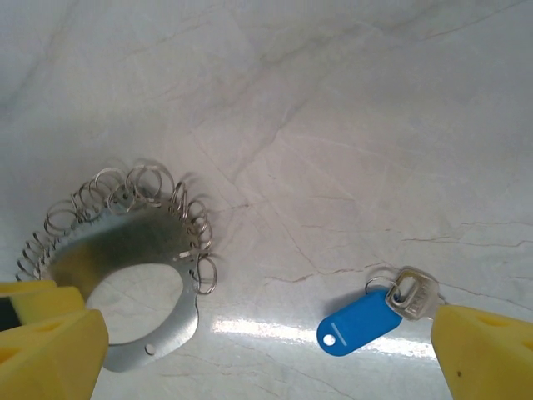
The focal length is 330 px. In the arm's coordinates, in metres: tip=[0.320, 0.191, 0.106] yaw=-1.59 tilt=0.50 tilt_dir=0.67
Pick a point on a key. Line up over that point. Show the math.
Key: pixel (357, 324)
Going straight down, the gripper lands at: (323, 250)
Error right in the image ≈ 0.019 m
Error up in the image ≈ -0.037 m
Image right, in the arm's axes = (cos(yaw), sin(yaw)) = (cos(-1.59), sin(-1.59)) = (-0.019, -1.000)
Image up, in the arm's axes = (-sin(yaw), cos(yaw)) = (1.000, -0.019)
Move = error right × image right + error up × image up = 0.019 × (-0.019, -1.000) + (-0.037) × (1.000, -0.019) = (-0.037, -0.018) m
New position = tip + move = (0.320, 0.191) + (-0.037, -0.018) = (0.283, 0.173) m
Distance to move = √((-0.037)² + (-0.018)²) = 0.041 m
Lined up before the move (within 0.02 m)? 0.041 ≥ 0.02, so no
